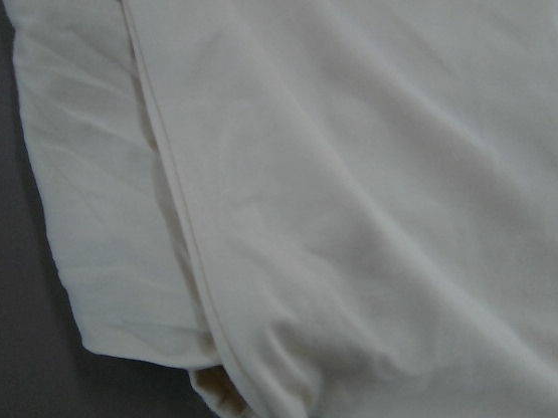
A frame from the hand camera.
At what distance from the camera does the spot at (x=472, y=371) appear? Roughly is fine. 16 centimeters
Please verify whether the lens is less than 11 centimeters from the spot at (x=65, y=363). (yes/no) no
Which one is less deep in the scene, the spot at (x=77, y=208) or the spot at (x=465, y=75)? the spot at (x=77, y=208)
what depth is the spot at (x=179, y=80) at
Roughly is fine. 17 centimeters
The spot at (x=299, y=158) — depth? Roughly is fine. 17 centimeters
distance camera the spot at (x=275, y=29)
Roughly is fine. 18 centimeters
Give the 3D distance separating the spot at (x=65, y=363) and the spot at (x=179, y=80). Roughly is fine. 11 centimeters
